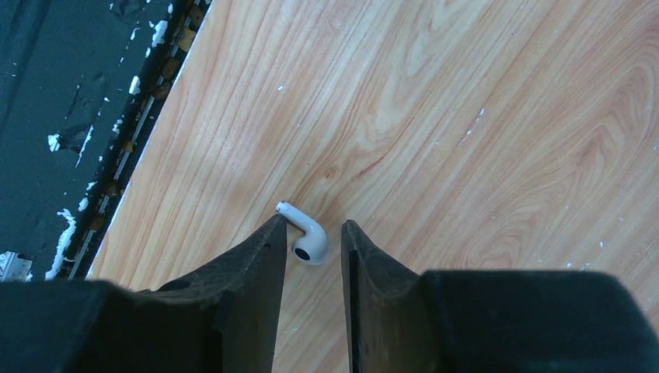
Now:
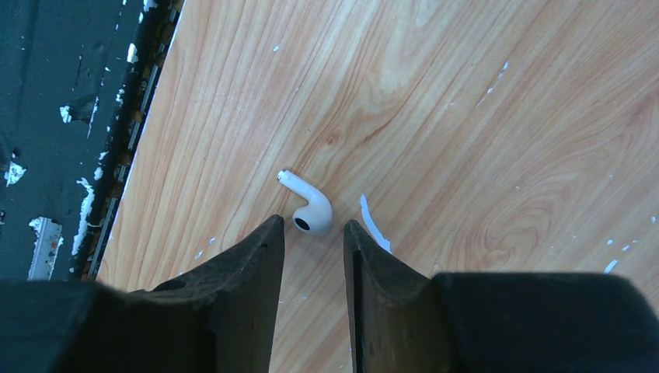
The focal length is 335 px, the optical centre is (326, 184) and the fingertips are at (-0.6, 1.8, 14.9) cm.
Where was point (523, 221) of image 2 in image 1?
[498, 248]
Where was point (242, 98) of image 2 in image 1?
[244, 132]
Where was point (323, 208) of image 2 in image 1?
[319, 239]
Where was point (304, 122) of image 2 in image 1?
[303, 156]
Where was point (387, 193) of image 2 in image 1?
[379, 223]
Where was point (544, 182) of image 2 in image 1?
[515, 212]
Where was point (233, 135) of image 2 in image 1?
[233, 167]
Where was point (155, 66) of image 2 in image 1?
[152, 98]
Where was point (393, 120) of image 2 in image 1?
[386, 156]
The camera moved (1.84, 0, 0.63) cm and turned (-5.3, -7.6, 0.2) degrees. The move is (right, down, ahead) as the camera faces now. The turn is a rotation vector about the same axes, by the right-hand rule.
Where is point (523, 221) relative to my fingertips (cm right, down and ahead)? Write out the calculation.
Same point in image 1: (498, 248)
Lens distortion: small
Without the rotation = (498, 248) rotated by (5.3, 7.6, -0.2) degrees = (556, 220)
Shift in x = 556 - 523 = 33 px
Pixels from centre = 556 - 326 = 230 px
Depth = (focal length * move right - pixels from centre * move ahead) / shift = (335 * 1.84 - 230 * 0.63) / 33 = (616.4 - 144.9) / 33 = 471.5 / 33 = 14.3 cm
Right of the camera = (x - centre x) * depth / focal length = (523 - 326) * 14.3 / 335 = 8.4 cm
Down from the camera = (y - centre y) * depth / focal length = (221 - 184) * 14.3 / 335 = 1.6 cm
From the fingertips = (right, down, depth) - fingertips = (8.4, 1.6, 14.3) - (-0.6, 1.8, 14.9) = (9.0, -0.2, -0.6) cm
Between the fingers? no
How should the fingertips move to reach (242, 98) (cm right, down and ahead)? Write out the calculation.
Same point in image 1: (244, 132)
Lens distortion: small
Without the rotation = (244, 132) rotated by (5.3, 7.6, -0.2) degrees = (289, 101)
Shift in x = 289 - 242 = 47 px
Pixels from centre = 289 - 326 = -37 px
Depth = (focal length * move right - pixels from centre * move ahead) / shift = (335 * 1.84 - (-37) * 0.63) / 47 = (616.4 - (-23.31)) / 47 = 639.71 / 47 = 13.6 cm
Right of the camera = (x - centre x) * depth / focal length = (242 - 326) * 13.6 / 335 = -3.4 cm
Down from the camera = (y - centre y) * depth / focal length = (98 - 184) * 13.6 / 335 = -3.5 cm
From the fingertips = (right, down, depth) - fingertips = (-3.4, -3.5, 13.6) - (-0.6, 1.8, 14.9) = (-2.8, -5.3, -1.3) cm
Between the fingers? no
